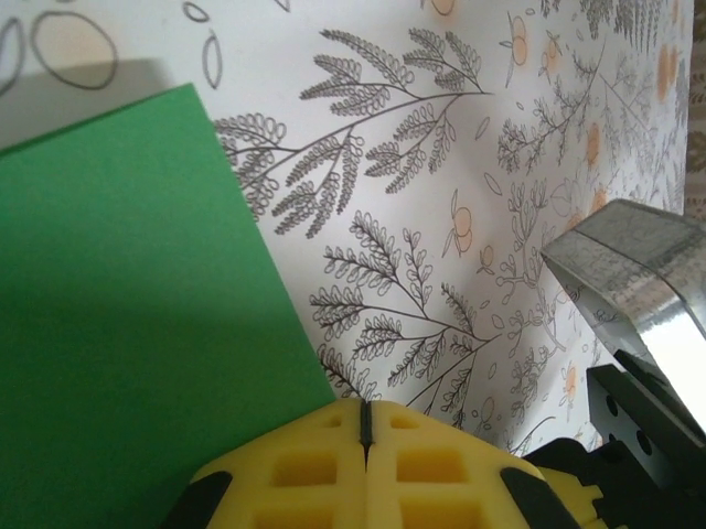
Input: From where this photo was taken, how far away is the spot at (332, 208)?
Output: Maybe 88 millimeters.
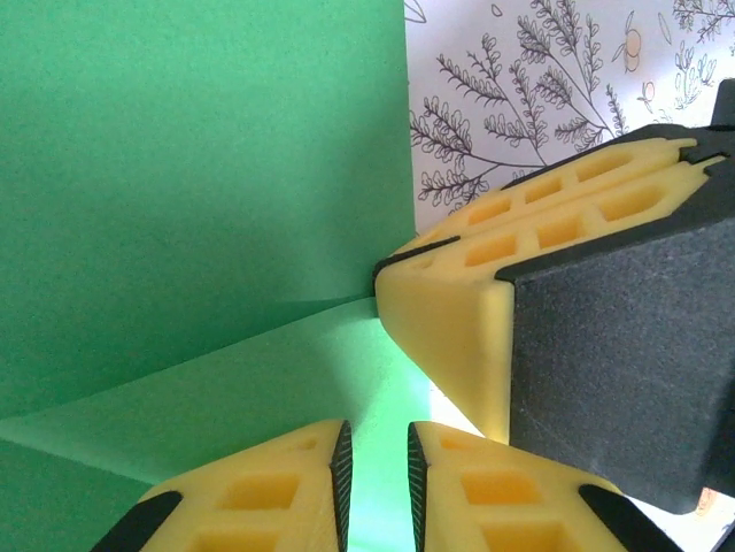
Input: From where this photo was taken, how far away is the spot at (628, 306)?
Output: Maybe 64 millimeters.
